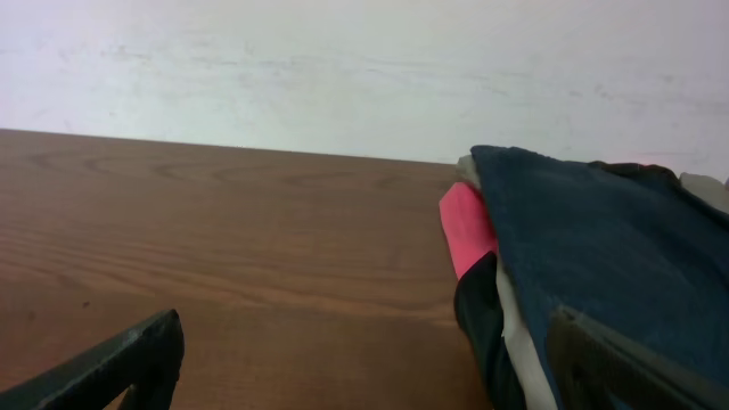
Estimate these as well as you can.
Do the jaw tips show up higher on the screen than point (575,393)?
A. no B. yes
B
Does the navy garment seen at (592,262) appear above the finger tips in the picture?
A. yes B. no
A
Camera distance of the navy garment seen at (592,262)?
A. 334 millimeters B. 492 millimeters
A
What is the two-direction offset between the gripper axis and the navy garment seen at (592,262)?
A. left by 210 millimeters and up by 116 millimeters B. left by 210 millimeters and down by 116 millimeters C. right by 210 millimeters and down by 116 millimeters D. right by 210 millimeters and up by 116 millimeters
C
